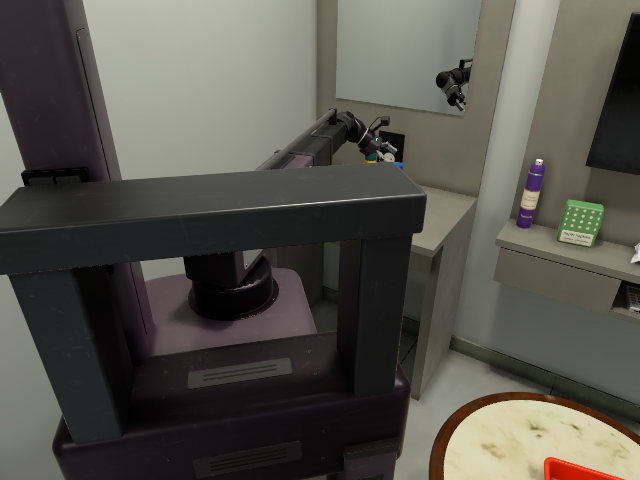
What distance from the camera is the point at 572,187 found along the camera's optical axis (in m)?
1.543

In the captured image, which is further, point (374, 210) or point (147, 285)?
point (147, 285)

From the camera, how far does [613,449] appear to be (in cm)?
115.2

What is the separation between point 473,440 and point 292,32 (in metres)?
1.510

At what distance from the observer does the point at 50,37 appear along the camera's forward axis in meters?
0.440

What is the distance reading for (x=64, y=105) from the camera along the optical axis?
0.471m

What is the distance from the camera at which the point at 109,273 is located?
56.7 centimetres

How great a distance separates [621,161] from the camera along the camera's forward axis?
1378 mm

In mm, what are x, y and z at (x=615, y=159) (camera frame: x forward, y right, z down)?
(1384, 897, -244)

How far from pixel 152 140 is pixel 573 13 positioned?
4.254 feet

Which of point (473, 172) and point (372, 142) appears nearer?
point (372, 142)

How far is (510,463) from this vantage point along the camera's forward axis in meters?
1.117

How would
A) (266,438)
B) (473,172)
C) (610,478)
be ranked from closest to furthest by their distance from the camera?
(266,438) < (610,478) < (473,172)

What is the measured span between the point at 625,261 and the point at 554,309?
414 millimetres

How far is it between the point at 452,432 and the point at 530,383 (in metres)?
0.961

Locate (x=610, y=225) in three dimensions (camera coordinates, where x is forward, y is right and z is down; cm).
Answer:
(152.7, 97.3, -4.9)

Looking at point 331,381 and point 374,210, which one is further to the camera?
point 331,381

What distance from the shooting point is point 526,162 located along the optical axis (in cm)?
159.1

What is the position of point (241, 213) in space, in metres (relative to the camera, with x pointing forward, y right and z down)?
(0.445, -0.077, -0.026)

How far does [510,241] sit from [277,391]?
118.8cm

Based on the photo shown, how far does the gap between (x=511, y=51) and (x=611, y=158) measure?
0.471 m

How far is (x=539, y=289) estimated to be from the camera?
1562 millimetres

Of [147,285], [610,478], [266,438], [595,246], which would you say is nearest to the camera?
[266,438]
